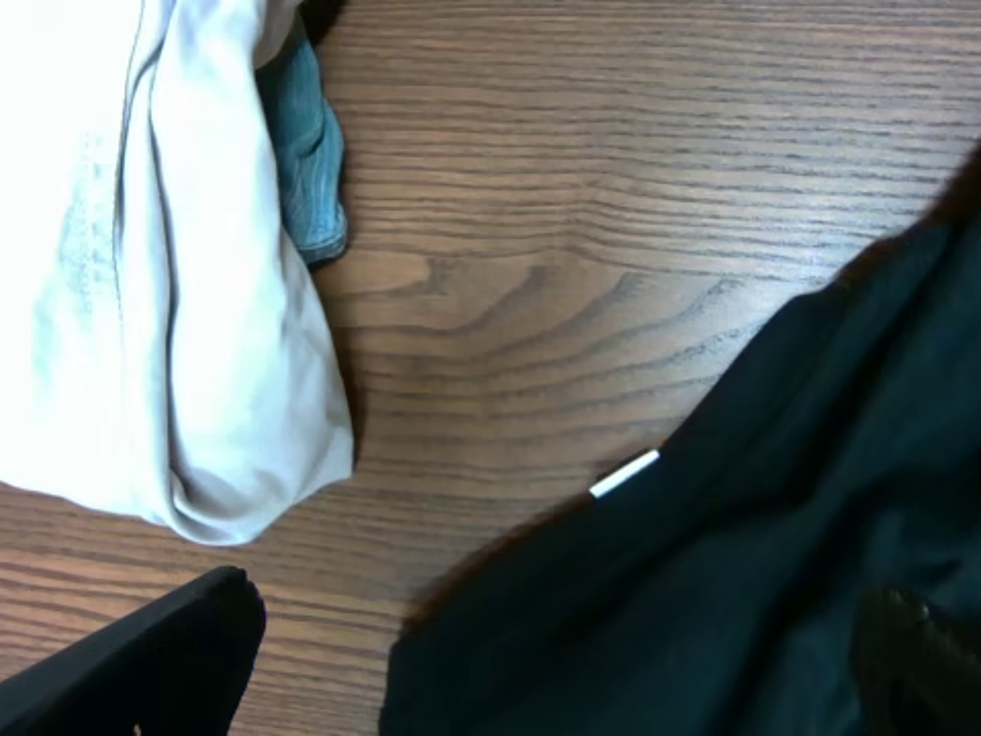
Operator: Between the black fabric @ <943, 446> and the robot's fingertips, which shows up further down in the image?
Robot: the robot's fingertips
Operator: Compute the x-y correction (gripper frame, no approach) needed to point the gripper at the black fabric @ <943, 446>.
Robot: right: 11.6 centimeters and down: 3.5 centimeters
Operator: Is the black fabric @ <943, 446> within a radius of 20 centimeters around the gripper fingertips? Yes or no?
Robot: yes
